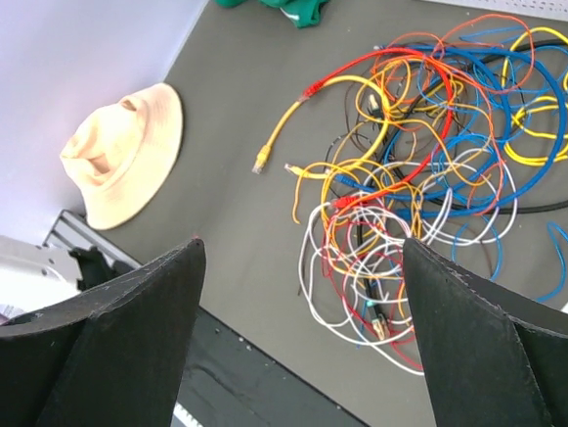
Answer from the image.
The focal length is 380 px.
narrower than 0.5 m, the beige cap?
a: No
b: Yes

b: Yes

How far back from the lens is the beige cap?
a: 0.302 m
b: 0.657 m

b: 0.657 m

